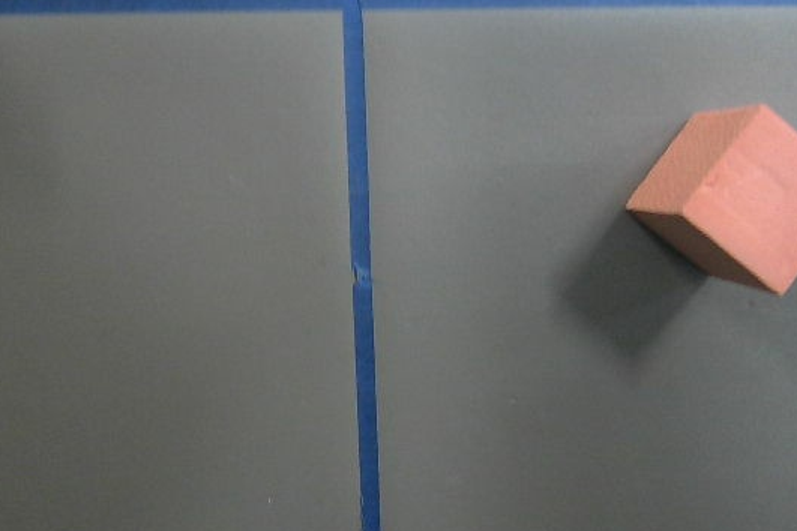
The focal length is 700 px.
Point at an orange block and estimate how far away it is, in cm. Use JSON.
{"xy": [748, 192], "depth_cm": 30.2}
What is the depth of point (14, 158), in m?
0.328
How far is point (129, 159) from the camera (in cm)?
33.3
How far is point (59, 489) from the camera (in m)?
0.345
